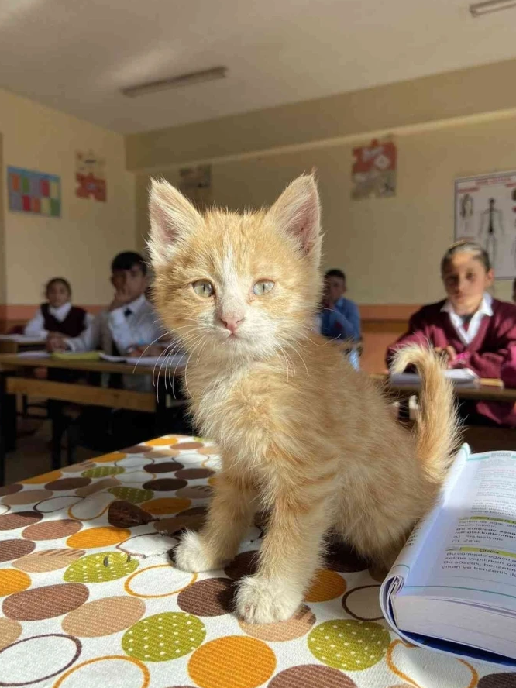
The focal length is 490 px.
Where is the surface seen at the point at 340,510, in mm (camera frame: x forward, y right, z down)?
(621, 105, 211)

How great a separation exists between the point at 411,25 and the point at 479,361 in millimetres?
2412

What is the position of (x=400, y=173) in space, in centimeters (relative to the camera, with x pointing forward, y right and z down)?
(403, 117, -141)

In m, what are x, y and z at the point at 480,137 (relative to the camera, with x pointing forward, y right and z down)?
(3.77, 1.71, -1.58)

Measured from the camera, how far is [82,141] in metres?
4.76

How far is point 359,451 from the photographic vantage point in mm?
613

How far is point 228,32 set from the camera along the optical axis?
311cm

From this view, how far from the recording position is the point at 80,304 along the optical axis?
16.1 ft

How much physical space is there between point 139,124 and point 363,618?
515 cm

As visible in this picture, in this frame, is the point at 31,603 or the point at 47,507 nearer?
the point at 31,603

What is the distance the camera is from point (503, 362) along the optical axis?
5.60ft

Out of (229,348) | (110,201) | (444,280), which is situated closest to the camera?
(229,348)

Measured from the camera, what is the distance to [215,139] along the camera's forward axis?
4.66 m

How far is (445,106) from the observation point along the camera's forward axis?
3736 millimetres

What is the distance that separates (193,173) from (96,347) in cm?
270

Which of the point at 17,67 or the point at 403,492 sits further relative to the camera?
the point at 17,67

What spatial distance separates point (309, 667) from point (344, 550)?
257mm

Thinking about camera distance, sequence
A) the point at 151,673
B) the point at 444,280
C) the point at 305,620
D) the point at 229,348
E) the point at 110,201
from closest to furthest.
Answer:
the point at 151,673 < the point at 305,620 < the point at 229,348 < the point at 444,280 < the point at 110,201

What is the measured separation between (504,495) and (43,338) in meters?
3.25

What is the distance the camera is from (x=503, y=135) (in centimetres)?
369

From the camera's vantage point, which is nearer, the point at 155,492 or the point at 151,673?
the point at 151,673

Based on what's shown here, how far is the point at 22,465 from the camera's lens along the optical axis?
288cm

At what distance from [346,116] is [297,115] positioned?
0.46 meters
